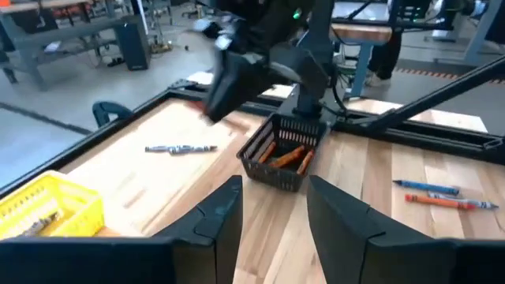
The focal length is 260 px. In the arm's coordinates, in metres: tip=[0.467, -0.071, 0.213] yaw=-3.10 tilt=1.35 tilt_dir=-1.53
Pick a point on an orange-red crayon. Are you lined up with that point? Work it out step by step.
Orange-red crayon: pixel (413, 198)
Going straight down, the gripper lands: below the picture
Gap right in the picture ≈ 0.231 m
Gap up in the picture ≈ 0.201 m
Picture right, in the arm's axes = (cos(yaw), sin(yaw)) = (cos(-3.10), sin(-3.10)) = (-0.999, -0.042)
Picture up, in the arm's axes = (-sin(yaw), cos(yaw)) = (0.042, -0.999)
Move = gap right · picture right + gap up · picture up = 0.231 · (-0.999, -0.042) + 0.201 · (0.042, -0.999) = (-0.222, -0.211) m
Goal = tip + move = (0.467, -0.071) + (-0.222, -0.211) = (0.245, -0.282) m
Length of the move = √((-0.222)² + (-0.211)²) = 0.306 m
Lined up (within 0.02 m)? 0.306 ≥ 0.02, so no
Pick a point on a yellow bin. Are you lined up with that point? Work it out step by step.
Yellow bin: pixel (50, 196)
Going straight down, the gripper lands: below the picture
Gap right in the picture ≈ -0.309 m
Gap up in the picture ≈ 0.186 m
Picture right, in the arm's axes = (cos(yaw), sin(yaw)) = (cos(-3.10), sin(-3.10)) = (-0.999, -0.042)
Picture up, in the arm's axes = (-sin(yaw), cos(yaw)) = (0.042, -0.999)
Move = gap right · picture right + gap up · picture up = -0.309 · (-0.999, -0.042) + 0.186 · (0.042, -0.999) = (0.317, -0.173) m
Goal = tip + move = (0.467, -0.071) + (0.317, -0.173) = (0.784, -0.244) m
Length of the move = √(0.317² + (-0.173)²) = 0.361 m
Lined up (within 0.02 m)? 0.361 ≥ 0.02, so no
